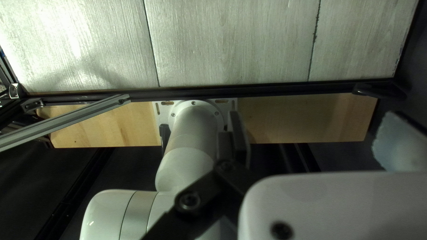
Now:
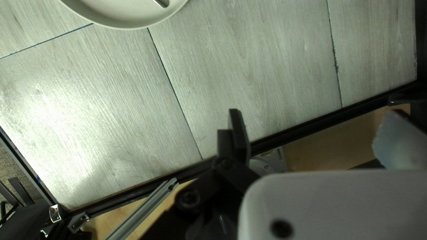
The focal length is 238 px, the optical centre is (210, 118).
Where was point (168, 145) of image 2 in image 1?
[129, 61]
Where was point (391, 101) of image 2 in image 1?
[358, 90]
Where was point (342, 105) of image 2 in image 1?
[309, 78]
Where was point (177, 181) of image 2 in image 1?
[129, 98]
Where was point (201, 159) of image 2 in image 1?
[158, 85]
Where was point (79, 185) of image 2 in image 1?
[40, 73]
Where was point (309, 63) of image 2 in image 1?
[287, 23]
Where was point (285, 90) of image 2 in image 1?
[255, 44]
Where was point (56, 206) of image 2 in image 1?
[16, 84]
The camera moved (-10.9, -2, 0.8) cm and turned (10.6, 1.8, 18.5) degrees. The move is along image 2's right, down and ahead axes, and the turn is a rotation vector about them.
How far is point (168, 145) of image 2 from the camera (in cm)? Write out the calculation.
Same point in image 1: (129, 61)
Lens distortion: small
Corrected for the turn = (129, 61) rotated by (-10.6, -1.8, -18.5) degrees = (115, 134)
Shift in x = 115 - 168 = -53 px
Pixels from centre = 115 - 210 = -95 px
Depth = (focal length × move right - pixels from centre × move ahead) / shift = (238 × (-10.9) - (-95) × 0.8) / (-53) = (-2594.2 - (-76)) / (-53) = -2518.2 / (-53) = 47.5 cm
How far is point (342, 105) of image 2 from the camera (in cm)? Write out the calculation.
Same point in image 1: (309, 78)
Lens distortion: small
Corrected for the turn = (309, 78) rotated by (-10.6, -1.8, -18.5) degrees = (288, 95)
Shift in x = 288 - 342 = -54 px
Pixels from centre = 288 - 210 = 78 px
Depth = (focal length × move right - pixels from centre × move ahead) / shift = (238 × (-10.9) - 78 × 0.8) / (-54) = (-2594.2 - 62.4) / (-54) = -2656.6 / (-54) = 49.2 cm
